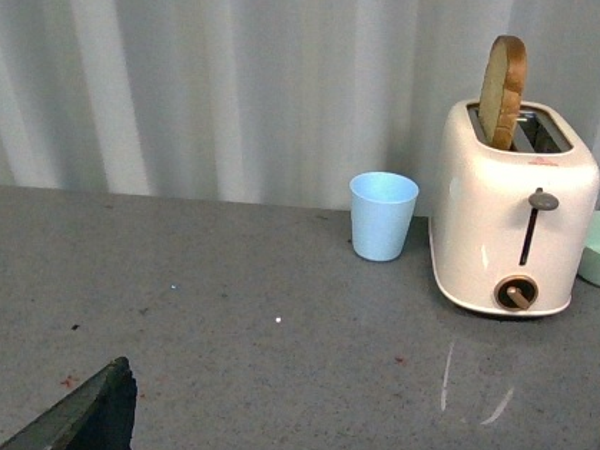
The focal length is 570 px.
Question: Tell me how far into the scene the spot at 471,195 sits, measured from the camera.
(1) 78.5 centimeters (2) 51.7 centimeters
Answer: 2

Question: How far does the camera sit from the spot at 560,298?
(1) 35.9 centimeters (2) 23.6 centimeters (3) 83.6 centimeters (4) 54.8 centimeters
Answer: 4

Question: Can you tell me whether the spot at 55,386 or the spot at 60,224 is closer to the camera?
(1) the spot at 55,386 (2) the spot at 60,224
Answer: 1

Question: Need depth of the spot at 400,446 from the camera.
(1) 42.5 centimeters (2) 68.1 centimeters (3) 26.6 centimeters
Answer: 1

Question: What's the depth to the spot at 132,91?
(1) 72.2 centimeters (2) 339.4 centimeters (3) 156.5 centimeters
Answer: 1

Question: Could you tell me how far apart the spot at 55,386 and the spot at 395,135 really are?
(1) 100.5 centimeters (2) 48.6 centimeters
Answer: 2

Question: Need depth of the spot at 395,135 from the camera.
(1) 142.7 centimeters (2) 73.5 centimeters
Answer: 2

